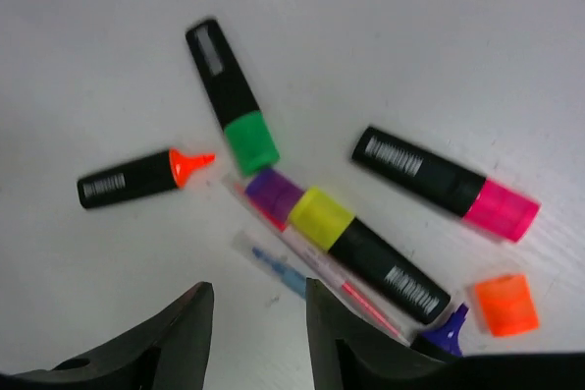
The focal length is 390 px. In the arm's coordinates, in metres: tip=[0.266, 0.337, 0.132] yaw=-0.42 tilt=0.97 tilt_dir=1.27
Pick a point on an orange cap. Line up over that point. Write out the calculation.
Orange cap: at (507, 306)
Where the gripper would land: (291, 282)
Gap right in the image ≈ 0.122 m
Gap up in the image ≈ -0.015 m
Image right, in the arm's axes = (cos(yaw), sin(yaw)) = (cos(-0.42), sin(-0.42)) = (0.913, -0.408)
Image up, in the arm's axes = (-sin(yaw), cos(yaw)) = (0.408, 0.913)
Move = gap right · image right + gap up · image up = 0.122 · (0.913, -0.408) + (-0.015) · (0.408, 0.913) = (0.105, -0.063) m
New position = tip + move = (0.266, 0.337) + (0.105, -0.063) = (0.371, 0.274) m
Distance to move = √(0.105² + (-0.063)²) = 0.122 m
Lined up before moving (within 0.02 m)? 0.122 ≥ 0.02, so no
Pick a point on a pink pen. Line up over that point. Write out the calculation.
Pink pen: at (317, 260)
Where the gripper would land: (291, 282)
Gap right in the image ≈ 0.016 m
Gap up in the image ≈ 0.013 m
Image right, in the arm's axes = (cos(yaw), sin(yaw)) = (cos(-0.42), sin(-0.42)) = (0.913, -0.408)
Image up, in the arm's axes = (-sin(yaw), cos(yaw)) = (0.408, 0.913)
Move = gap right · image right + gap up · image up = 0.016 · (0.913, -0.408) + 0.013 · (0.408, 0.913) = (0.020, 0.005) m
New position = tip + move = (0.266, 0.337) + (0.020, 0.005) = (0.286, 0.342) m
Distance to move = √(0.020² + 0.005²) = 0.021 m
Lined up before moving (within 0.02 m)? 0.021 ≥ 0.02, so no
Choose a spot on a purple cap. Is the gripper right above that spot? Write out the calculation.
Purple cap: at (274, 194)
Where the gripper would land: (291, 282)
Gap right in the image ≈ -0.007 m
Gap up in the image ≈ 0.053 m
Image right, in the arm's axes = (cos(yaw), sin(yaw)) = (cos(-0.42), sin(-0.42)) = (0.913, -0.408)
Image up, in the arm's axes = (-sin(yaw), cos(yaw)) = (0.408, 0.913)
Move = gap right · image right + gap up · image up = -0.007 · (0.913, -0.408) + 0.053 · (0.408, 0.913) = (0.015, 0.051) m
New position = tip + move = (0.266, 0.337) + (0.015, 0.051) = (0.281, 0.388) m
Distance to move = √(0.015² + 0.051²) = 0.053 m
Lined up (within 0.02 m)? 0.053 ≥ 0.02, so no
